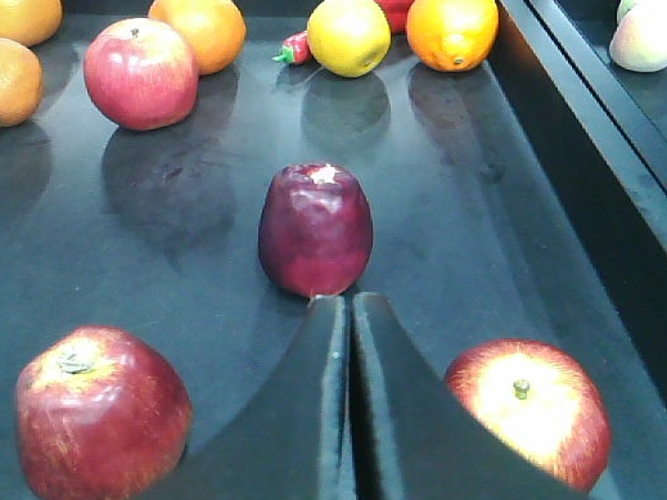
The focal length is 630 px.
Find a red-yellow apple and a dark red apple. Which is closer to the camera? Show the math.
Red-yellow apple: at (528, 409), depth ~ 27.6 cm
Dark red apple: at (314, 229), depth ~ 37.8 cm
Comparison: 27.6 < 37.8
Answer: red-yellow apple
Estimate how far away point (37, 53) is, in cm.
70.3
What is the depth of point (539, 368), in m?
0.29
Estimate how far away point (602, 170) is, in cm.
44.5
